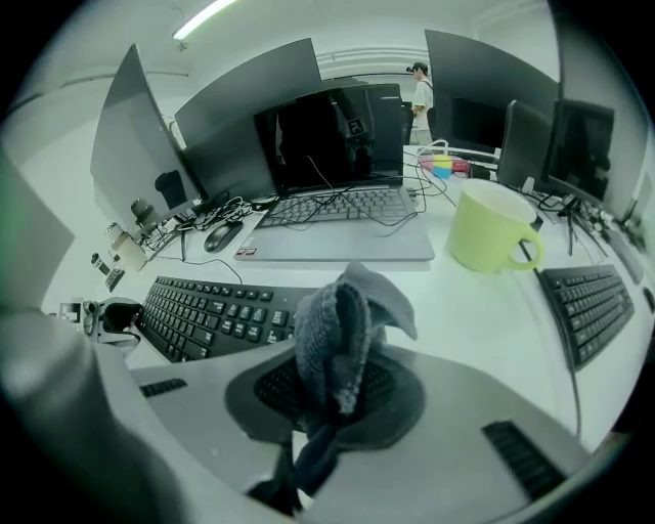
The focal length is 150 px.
From the viewpoint of this photo, the open laptop located at (338, 179) is three hundred twenty-seven millimetres away.
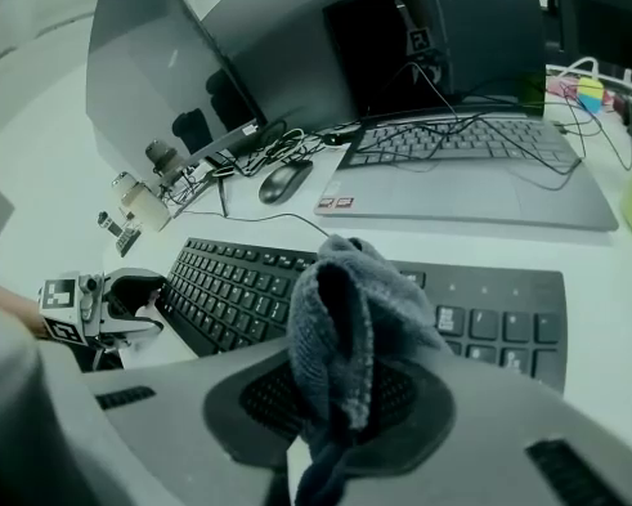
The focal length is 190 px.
From the viewpoint of this photo, the keys located at (242, 285) is one hundred eighty-three millimetres away.
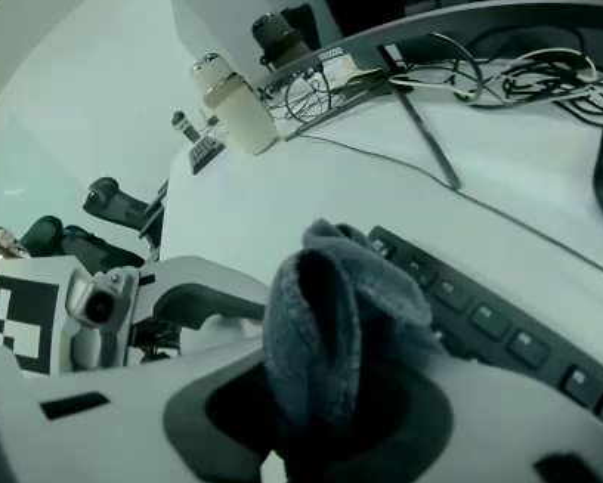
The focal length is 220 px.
From the viewpoint of this photo, point (136, 50) is one thousand two hundred ninety-six millimetres away.
